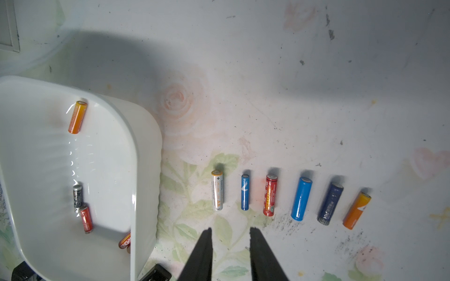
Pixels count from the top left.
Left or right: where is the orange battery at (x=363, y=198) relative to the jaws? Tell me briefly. right
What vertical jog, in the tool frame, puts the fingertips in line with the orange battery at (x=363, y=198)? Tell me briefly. It's 4.2 centimetres down in the gripper's frame.
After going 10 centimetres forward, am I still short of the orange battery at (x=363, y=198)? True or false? False
